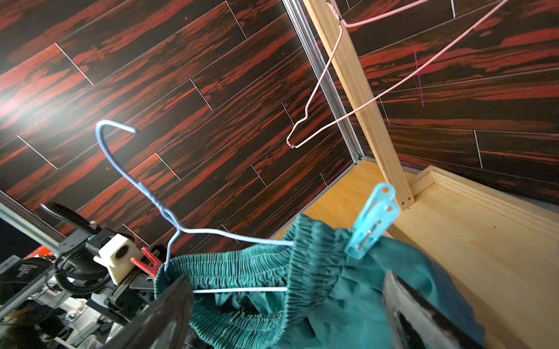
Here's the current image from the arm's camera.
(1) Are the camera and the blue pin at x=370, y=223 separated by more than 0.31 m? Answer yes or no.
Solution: No.
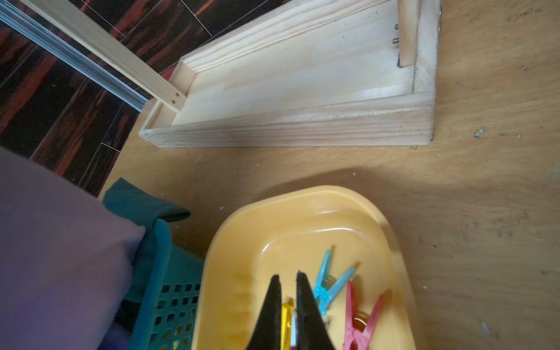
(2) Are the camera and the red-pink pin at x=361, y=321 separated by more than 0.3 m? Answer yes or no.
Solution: No.
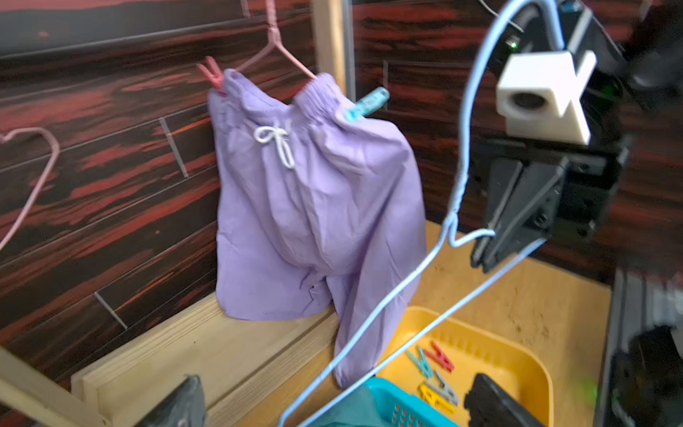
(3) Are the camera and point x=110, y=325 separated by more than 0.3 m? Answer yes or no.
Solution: Yes.
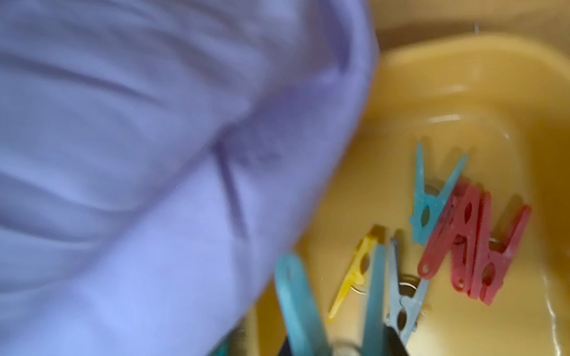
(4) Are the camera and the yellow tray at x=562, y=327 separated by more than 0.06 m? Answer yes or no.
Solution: Yes.
